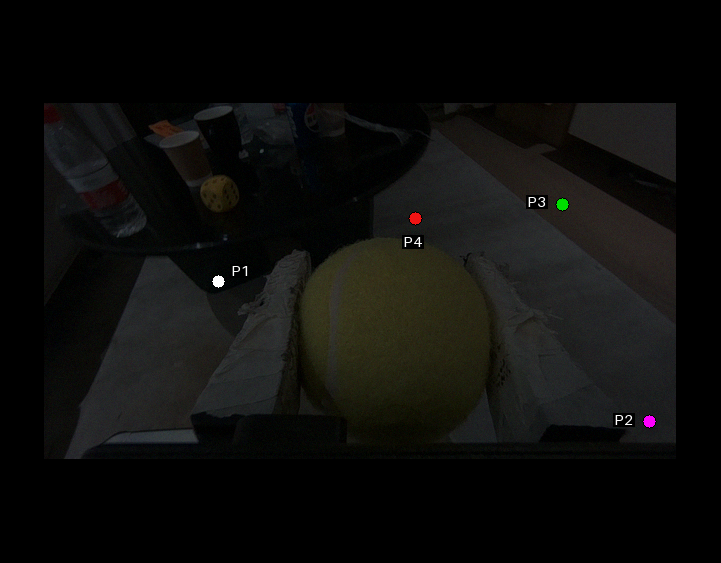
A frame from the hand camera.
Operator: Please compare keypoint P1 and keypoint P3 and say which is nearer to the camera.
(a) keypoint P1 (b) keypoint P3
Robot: a
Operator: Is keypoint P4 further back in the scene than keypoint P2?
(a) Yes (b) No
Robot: a
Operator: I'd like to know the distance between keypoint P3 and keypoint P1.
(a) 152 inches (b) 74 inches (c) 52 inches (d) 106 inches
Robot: c
